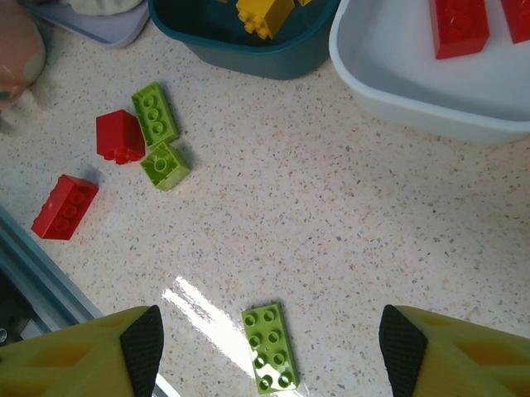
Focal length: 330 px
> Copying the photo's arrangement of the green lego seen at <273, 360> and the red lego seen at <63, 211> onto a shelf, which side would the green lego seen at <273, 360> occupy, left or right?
Right.
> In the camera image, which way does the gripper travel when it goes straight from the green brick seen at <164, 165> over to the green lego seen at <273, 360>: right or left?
Right.
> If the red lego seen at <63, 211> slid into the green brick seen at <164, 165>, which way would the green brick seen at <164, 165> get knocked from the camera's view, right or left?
Right.
